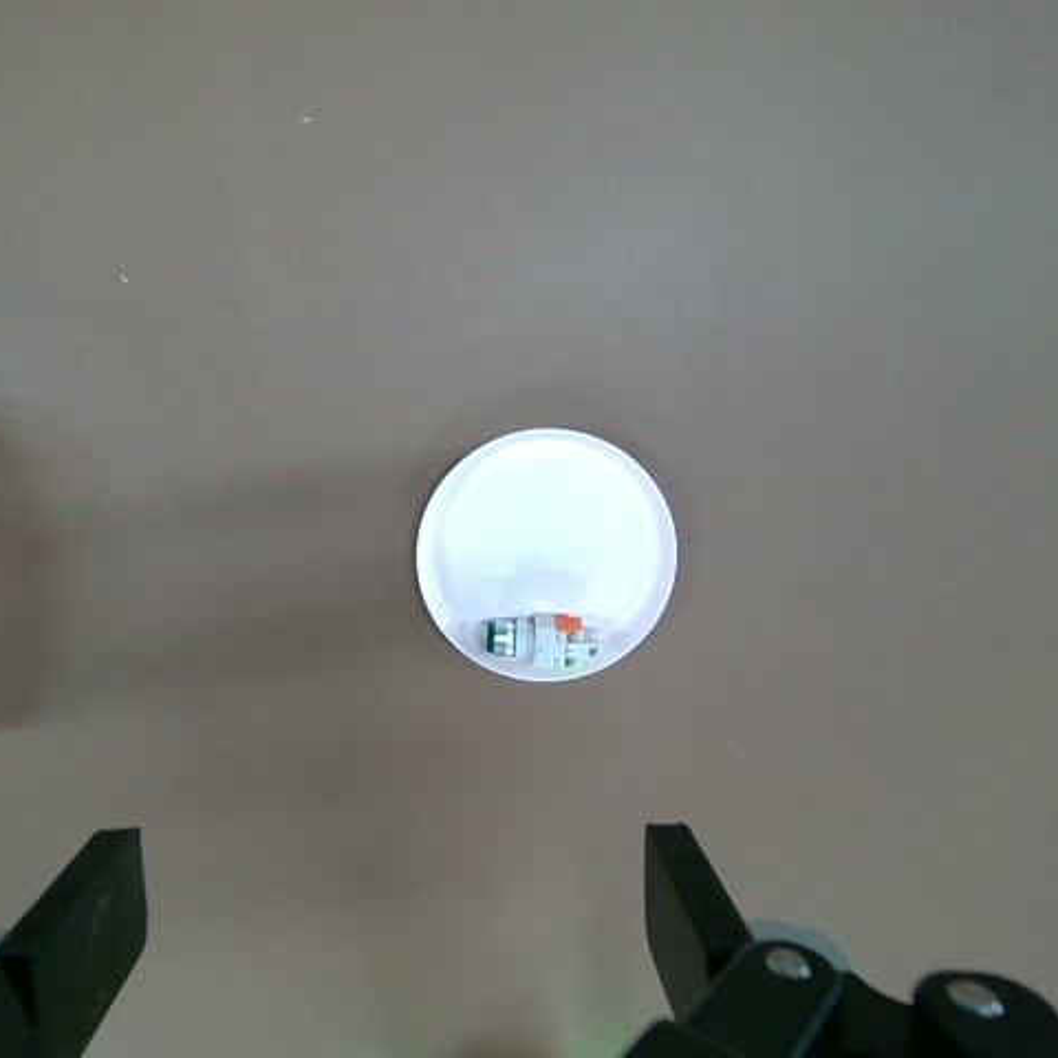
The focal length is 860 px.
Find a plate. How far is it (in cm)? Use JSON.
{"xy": [545, 523], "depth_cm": 62.0}
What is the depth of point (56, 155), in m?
0.581
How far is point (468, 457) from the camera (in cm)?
59.7
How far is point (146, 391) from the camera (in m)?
0.612
